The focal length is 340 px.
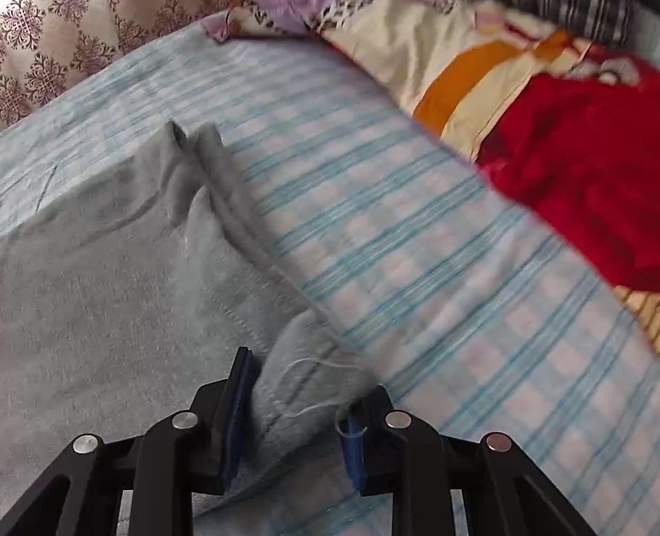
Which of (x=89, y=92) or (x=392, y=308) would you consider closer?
(x=392, y=308)

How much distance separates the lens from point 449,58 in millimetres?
232

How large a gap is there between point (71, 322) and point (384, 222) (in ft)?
0.651

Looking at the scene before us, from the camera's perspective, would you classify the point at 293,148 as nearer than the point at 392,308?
No

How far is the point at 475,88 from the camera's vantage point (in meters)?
0.216

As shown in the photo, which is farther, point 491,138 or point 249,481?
point 491,138

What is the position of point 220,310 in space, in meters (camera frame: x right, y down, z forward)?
(-0.051, 0.020, 0.152)

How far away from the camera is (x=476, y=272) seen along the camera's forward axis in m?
0.175

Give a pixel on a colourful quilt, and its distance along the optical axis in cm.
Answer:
(540, 128), 18.9 cm

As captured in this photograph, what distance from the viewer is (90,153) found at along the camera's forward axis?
268mm

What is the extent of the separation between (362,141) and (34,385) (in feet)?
0.925

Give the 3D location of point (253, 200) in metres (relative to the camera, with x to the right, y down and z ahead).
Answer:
(-0.050, -0.044, 0.211)

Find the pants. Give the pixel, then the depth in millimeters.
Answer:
(301, 375), 105 millimeters

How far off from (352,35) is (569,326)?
287mm

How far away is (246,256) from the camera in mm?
166

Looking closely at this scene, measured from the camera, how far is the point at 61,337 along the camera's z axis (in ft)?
0.484

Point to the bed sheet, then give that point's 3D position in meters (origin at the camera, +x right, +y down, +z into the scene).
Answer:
(404, 249), at (0.043, -0.010, 0.188)

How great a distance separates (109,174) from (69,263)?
2.96 inches

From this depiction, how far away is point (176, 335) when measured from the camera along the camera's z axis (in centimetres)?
15.4

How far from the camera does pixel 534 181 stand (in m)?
0.191
